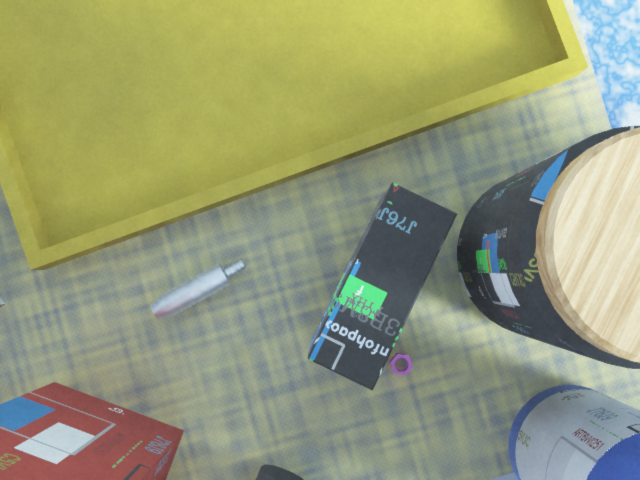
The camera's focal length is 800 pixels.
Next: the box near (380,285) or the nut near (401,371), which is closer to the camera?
Looking at the box near (380,285) and the nut near (401,371), the camera sits closer to the box.
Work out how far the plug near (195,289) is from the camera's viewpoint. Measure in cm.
From where the picture was taken, the plug near (195,289) is about 38.2 cm away.
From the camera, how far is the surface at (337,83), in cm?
The distance between the lens and the surface at (337,83) is 39.4 cm.
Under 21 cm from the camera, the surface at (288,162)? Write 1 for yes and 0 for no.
0
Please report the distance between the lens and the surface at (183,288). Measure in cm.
In this image, the depth of the surface at (183,288) is roughly 38.3 cm.
